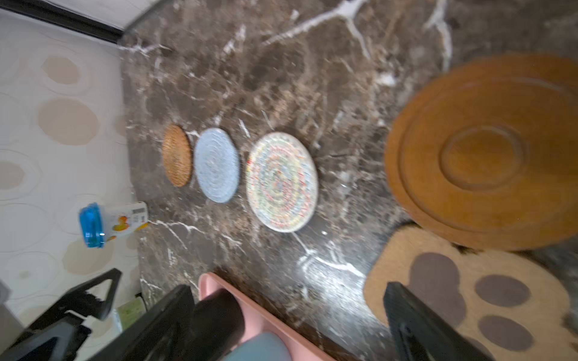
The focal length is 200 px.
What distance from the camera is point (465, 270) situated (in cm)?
13.9

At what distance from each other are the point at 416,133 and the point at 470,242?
0.247 ft

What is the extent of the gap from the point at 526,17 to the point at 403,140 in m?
0.086

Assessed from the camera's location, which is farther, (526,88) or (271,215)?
(271,215)

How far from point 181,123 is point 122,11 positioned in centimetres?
31.9

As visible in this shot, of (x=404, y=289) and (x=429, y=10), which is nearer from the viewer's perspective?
(x=404, y=289)

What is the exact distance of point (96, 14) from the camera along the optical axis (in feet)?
1.516

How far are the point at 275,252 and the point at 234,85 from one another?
0.208 meters

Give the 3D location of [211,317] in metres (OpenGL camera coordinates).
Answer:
(-0.108, -0.178, -0.284)

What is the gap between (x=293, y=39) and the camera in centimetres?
20.4

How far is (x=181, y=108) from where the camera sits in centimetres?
35.3

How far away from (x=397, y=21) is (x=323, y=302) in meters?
0.248

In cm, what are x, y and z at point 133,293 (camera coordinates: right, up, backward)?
(-50.9, -34.6, -66.6)

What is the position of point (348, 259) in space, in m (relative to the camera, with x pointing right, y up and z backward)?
(0.057, -0.071, -0.197)

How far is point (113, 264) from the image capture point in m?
0.616

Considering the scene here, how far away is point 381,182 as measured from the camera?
0.169 m

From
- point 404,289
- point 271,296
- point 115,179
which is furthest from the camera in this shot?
point 115,179

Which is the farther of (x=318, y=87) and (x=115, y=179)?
(x=115, y=179)

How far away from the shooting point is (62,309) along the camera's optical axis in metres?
0.289

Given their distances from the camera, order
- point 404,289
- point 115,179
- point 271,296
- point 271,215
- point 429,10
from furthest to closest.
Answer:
point 115,179, point 271,296, point 271,215, point 429,10, point 404,289

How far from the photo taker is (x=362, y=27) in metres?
0.165

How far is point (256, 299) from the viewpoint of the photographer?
0.291 m

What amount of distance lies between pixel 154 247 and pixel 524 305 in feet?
2.065
